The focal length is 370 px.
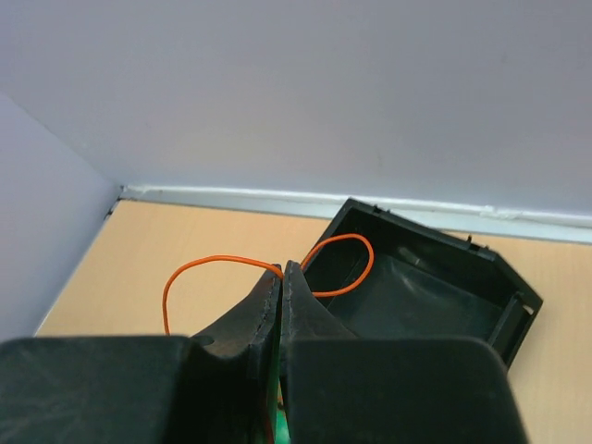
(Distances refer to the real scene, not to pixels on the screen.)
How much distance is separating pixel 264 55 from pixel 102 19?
157mm

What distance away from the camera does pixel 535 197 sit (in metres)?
0.351

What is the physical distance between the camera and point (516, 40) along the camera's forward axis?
233mm

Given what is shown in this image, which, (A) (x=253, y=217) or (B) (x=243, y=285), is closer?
(B) (x=243, y=285)

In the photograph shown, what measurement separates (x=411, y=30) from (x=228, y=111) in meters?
0.206

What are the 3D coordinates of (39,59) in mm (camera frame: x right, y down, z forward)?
(-294, -187, 411)

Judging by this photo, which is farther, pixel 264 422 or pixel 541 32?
pixel 541 32

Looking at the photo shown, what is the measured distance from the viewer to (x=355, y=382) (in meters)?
0.031

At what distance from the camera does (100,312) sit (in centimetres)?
50.4

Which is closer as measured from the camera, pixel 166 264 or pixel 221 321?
pixel 221 321

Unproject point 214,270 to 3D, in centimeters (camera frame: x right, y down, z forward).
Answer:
(-10.8, 5.9, 47.0)

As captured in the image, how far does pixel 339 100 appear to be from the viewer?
32.7 cm

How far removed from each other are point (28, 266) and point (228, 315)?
2.032 feet

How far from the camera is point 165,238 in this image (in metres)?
0.537

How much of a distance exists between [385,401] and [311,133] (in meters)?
0.366

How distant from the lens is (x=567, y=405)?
0.897 feet

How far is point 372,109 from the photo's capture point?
1.062ft

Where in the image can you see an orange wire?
(222,258)
